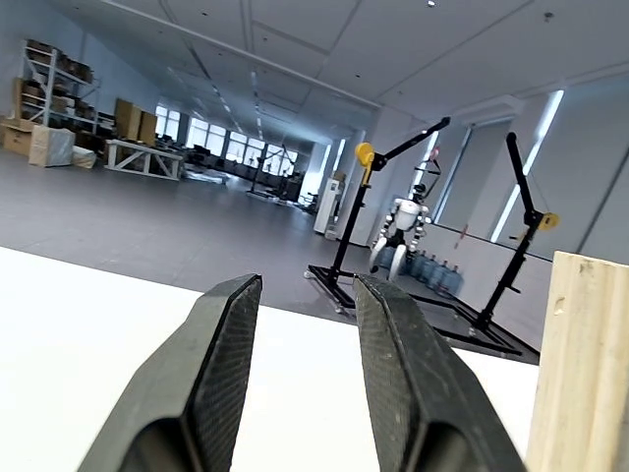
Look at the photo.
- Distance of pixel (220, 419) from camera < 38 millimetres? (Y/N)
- N
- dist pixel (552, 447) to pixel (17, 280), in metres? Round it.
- Straight line: 0.56 metres.
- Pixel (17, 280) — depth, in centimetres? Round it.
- Estimated at 39 centimetres.
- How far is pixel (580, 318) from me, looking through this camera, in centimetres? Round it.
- 12 centimetres.
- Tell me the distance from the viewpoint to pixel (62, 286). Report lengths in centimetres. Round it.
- 41 centimetres or so.
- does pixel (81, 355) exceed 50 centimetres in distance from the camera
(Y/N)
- N
